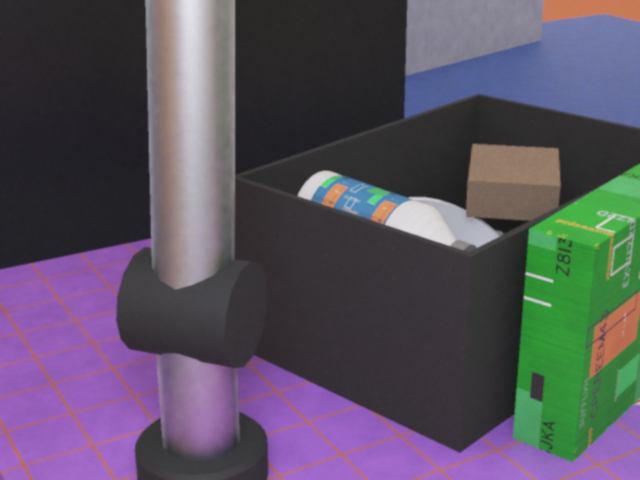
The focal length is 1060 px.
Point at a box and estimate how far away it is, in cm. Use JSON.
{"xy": [512, 182], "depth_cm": 99.8}
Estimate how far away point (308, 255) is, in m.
0.897
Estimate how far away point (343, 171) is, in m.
1.045
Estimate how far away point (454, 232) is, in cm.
103.8
